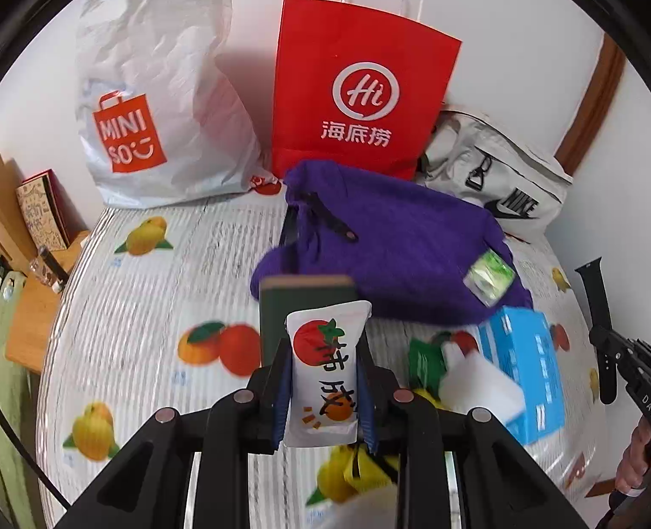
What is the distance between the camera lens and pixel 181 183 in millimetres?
268

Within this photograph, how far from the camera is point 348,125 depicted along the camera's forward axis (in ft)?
1.03

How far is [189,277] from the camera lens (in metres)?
0.26

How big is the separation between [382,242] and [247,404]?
0.28 meters

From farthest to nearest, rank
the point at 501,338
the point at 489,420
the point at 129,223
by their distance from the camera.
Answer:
the point at 129,223 > the point at 501,338 > the point at 489,420

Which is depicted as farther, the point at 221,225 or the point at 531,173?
the point at 531,173

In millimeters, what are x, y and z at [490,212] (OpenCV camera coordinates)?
(284, -93, 381)

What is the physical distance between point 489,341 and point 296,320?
253 millimetres

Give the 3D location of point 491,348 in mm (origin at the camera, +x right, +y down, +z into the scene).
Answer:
(192, 93, 246)

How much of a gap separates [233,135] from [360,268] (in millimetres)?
220

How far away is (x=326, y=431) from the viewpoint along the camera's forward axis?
0.326 feet

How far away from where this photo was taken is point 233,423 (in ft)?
0.20

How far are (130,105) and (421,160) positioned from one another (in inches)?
16.79

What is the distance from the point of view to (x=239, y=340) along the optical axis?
8.95 inches

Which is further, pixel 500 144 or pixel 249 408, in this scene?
pixel 500 144

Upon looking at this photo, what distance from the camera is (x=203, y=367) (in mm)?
204

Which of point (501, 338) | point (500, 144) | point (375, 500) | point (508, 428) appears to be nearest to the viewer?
point (375, 500)

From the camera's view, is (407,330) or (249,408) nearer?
(249,408)

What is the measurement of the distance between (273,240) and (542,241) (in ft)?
1.96

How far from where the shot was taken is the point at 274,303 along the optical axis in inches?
7.46

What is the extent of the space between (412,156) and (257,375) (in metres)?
0.38

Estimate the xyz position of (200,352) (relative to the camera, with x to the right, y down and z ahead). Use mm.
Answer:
(-115, 80, 212)

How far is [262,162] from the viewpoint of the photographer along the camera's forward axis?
36.8 cm
